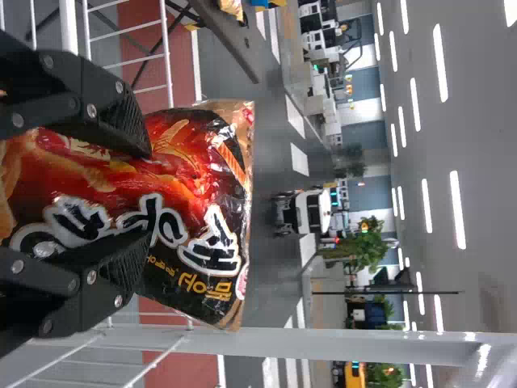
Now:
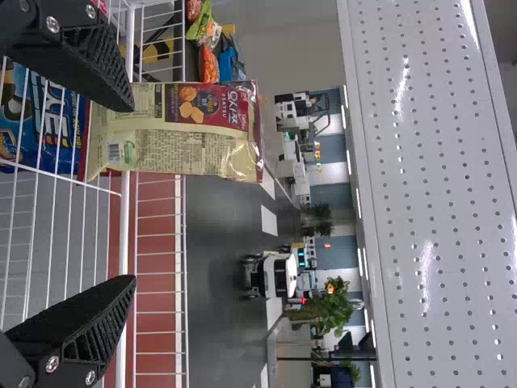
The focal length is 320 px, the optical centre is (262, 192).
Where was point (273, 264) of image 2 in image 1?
[305, 200]
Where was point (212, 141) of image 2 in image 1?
out of view
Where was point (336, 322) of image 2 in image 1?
[370, 260]
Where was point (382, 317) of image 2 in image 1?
out of view
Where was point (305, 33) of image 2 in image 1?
out of view
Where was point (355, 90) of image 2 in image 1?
out of view
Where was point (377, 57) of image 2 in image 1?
out of view
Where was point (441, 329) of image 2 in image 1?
out of view
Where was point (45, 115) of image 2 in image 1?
out of view
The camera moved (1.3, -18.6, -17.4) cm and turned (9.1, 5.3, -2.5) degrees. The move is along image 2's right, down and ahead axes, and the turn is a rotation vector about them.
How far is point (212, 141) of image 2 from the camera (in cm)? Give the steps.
Match in image 1: out of view, so can't triangulate
Depth ≈ 42.8 cm
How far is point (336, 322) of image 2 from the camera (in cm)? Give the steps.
Match in image 1: (370, 260)
Lens distortion: small
Without the rotation = (370, 260) rotated by (-9.1, -5.3, 2.5) degrees = (338, 317)
Parallax in y = 317 - 322 = -5 px, too small to triangulate
Depth ≈ 692.8 cm
